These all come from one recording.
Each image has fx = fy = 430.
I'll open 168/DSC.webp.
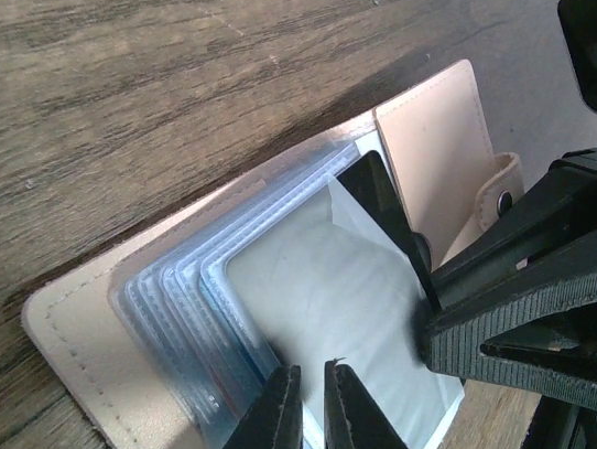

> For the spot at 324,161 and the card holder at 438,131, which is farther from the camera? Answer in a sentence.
Between the spot at 324,161 and the card holder at 438,131, the object deeper in the scene is the card holder at 438,131.
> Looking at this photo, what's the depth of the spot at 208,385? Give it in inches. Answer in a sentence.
From the viewpoint of this photo, the spot at 208,385 is 3.5 in away.
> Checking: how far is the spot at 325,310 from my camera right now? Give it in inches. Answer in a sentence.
The distance between the camera and the spot at 325,310 comes out to 4.0 in.
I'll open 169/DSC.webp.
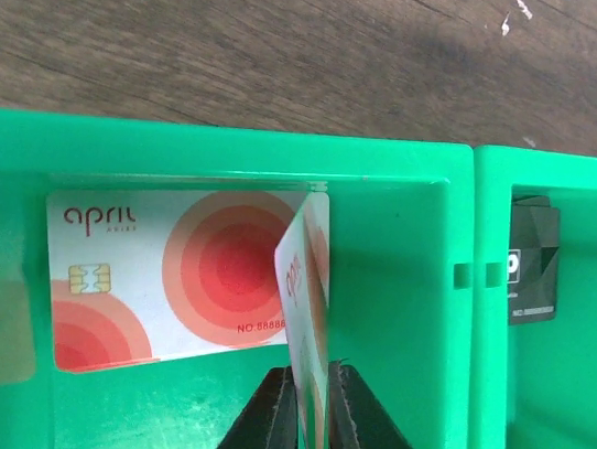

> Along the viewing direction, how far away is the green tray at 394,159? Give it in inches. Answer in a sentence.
Measured from the camera, the green tray at 394,159 is 4.2 in away.
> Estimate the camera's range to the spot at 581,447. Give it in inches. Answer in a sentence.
From the lens, the spot at 581,447 is about 7.8 in away.
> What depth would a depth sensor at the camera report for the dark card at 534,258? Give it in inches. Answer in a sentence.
The camera sees the dark card at 534,258 at a depth of 7.7 in.
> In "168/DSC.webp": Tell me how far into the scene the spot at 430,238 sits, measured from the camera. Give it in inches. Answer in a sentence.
The picture puts the spot at 430,238 at a depth of 5.7 in.
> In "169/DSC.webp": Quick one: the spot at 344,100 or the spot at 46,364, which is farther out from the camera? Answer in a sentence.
Of the spot at 46,364 and the spot at 344,100, the one with the larger depth is the spot at 344,100.
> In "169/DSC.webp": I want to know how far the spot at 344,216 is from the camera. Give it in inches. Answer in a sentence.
Measured from the camera, the spot at 344,216 is 6.3 in away.
